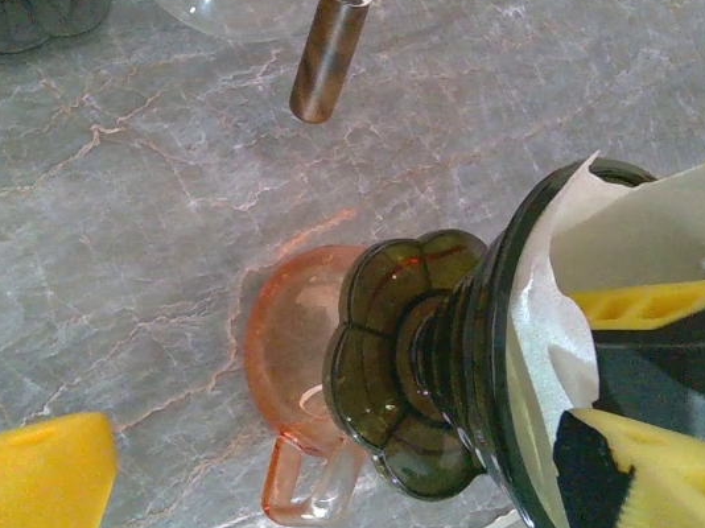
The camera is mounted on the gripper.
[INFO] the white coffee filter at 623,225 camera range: 12cm.
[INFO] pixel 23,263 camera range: 21cm.
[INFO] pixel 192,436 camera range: 23cm.
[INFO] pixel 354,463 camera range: 19cm.
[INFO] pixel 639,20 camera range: 48cm.
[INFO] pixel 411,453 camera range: 18cm.
